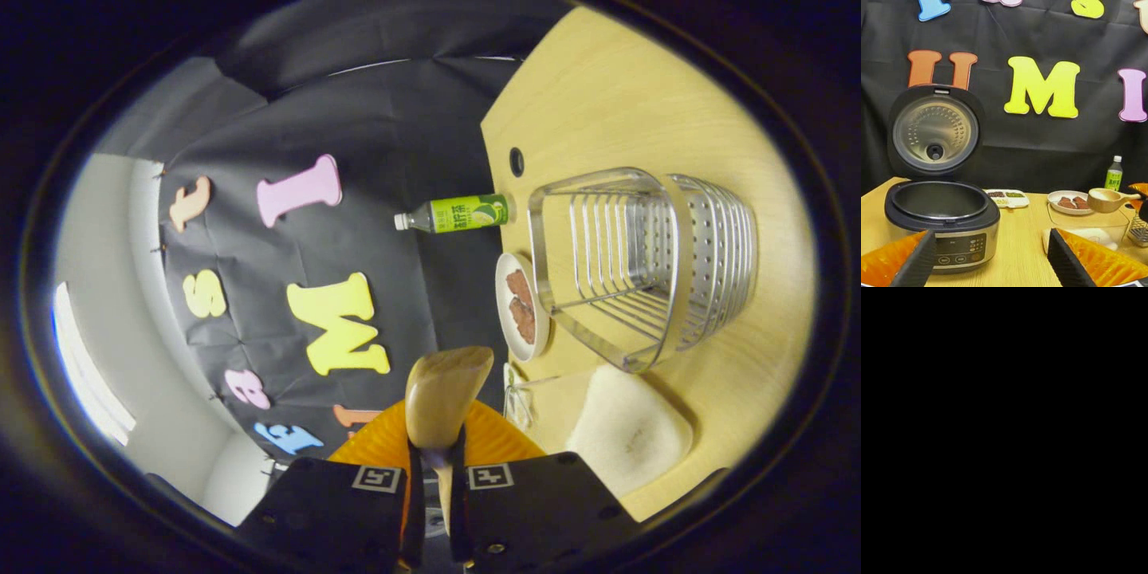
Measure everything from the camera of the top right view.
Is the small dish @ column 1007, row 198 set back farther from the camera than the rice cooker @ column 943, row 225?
Yep
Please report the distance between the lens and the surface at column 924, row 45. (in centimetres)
96.7
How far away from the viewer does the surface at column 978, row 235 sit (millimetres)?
405
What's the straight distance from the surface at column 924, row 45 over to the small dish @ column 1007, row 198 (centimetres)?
82.6
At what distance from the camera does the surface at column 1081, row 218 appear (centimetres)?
71.4
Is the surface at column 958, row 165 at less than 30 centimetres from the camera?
Nope
